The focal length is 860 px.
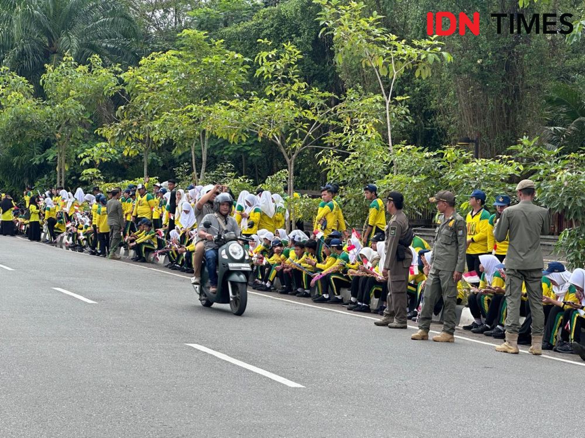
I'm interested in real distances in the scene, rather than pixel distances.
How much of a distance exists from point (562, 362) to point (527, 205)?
77.2 inches

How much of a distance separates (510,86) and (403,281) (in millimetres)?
17274

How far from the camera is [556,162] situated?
14148mm

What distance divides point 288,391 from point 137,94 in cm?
2143

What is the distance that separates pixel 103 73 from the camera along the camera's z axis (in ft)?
104

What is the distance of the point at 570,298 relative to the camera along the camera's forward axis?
10.6 metres

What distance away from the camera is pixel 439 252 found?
11180 mm

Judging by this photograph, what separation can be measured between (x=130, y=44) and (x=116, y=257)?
65.9ft

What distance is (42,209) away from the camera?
31172 millimetres

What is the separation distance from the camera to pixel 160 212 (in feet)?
76.3

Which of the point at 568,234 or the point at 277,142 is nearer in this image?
the point at 568,234

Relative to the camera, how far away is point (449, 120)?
96.7 ft

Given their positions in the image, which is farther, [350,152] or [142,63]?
[142,63]

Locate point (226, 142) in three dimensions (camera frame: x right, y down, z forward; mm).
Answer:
(-2818, -3269, 36656)

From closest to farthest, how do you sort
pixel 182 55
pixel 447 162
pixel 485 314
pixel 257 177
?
pixel 485 314 → pixel 447 162 → pixel 182 55 → pixel 257 177

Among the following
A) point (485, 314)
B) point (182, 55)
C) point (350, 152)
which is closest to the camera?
point (485, 314)

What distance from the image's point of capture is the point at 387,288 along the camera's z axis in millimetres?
13570

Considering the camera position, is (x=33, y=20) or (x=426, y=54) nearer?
(x=426, y=54)

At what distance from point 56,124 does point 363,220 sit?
62.9 ft

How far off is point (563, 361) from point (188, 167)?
93.5 ft

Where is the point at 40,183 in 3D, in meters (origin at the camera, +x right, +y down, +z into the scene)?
(-11.86, -1.67, 40.31)

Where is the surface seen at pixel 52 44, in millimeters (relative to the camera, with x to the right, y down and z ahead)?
(-11545, -8423, 41156)

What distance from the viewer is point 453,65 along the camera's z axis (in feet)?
89.4
